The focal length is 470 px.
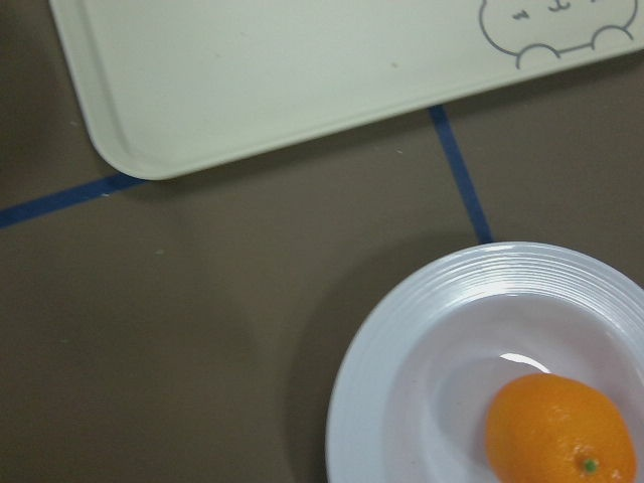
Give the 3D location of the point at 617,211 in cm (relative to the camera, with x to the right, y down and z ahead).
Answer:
(17.6, -1.9, 27.8)

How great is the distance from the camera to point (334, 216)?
26.4cm

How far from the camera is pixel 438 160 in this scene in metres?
0.271

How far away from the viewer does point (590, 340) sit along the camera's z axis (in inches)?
9.73

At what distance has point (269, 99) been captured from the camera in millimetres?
263

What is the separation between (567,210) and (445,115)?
0.091 metres

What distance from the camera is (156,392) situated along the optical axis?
0.816 ft

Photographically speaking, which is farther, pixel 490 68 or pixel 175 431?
pixel 490 68

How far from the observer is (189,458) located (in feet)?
0.812

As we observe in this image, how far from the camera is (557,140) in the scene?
0.277 m

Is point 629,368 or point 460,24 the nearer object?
point 629,368

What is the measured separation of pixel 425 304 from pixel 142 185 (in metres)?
0.165

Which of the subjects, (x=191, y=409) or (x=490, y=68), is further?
(x=490, y=68)

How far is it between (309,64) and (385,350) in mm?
164

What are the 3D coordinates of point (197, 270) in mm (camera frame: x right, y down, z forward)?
(-68, 15, 256)

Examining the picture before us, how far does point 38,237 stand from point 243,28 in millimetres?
161

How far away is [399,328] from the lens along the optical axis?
0.237 m

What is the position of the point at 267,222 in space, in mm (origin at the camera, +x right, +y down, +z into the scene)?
(-31, -12, 261)

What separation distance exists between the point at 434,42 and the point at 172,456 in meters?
0.273

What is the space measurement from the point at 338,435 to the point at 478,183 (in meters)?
0.159

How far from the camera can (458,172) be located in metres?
0.272
